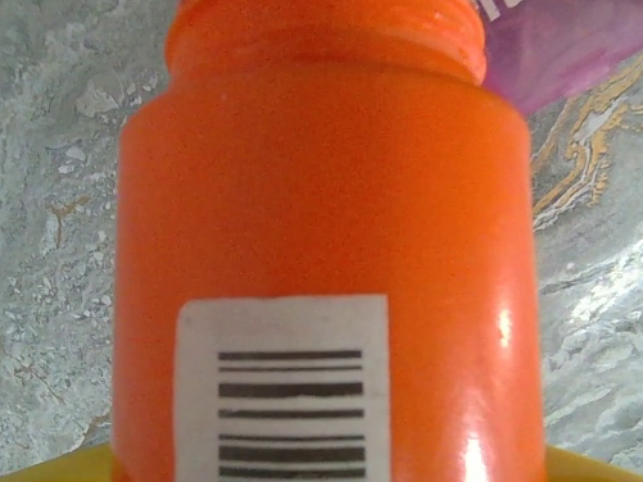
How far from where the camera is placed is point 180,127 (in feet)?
0.201

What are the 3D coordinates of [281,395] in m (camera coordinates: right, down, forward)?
(-0.004, 0.017, 0.053)

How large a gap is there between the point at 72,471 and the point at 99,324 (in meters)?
0.089

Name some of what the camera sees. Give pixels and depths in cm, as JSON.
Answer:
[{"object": "white barcode label", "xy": [284, 439], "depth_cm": 5.3}, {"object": "orange bottle", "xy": [325, 216], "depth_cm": 5.6}]

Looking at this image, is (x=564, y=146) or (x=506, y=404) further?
(x=564, y=146)

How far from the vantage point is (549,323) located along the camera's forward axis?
0.123 metres

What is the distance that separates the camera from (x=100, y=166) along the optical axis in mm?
131

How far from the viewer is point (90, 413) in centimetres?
17.1

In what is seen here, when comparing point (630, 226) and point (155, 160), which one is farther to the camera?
point (630, 226)

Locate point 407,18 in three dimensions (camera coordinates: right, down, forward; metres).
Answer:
(0.011, -0.028, 0.066)

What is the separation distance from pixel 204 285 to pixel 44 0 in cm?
9.9

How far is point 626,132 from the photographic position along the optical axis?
0.103 metres

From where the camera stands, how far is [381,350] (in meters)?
0.054

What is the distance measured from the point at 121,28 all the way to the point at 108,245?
57 mm

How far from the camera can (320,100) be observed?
5.8cm

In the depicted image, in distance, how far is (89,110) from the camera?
0.126 metres

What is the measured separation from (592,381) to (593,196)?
0.164ft

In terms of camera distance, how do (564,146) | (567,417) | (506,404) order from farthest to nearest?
(567,417), (564,146), (506,404)
